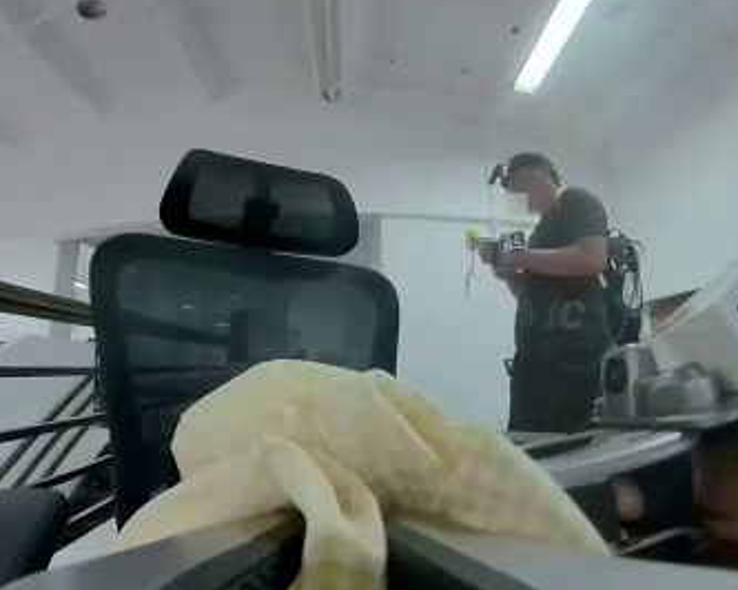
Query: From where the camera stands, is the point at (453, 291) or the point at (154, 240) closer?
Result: point at (154, 240)
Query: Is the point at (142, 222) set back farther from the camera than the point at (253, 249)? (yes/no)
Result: yes
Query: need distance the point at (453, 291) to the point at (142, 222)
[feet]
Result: 10.0
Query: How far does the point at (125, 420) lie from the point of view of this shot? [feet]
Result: 1.1
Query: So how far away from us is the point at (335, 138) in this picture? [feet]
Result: 10.2
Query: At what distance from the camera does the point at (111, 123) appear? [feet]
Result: 9.8
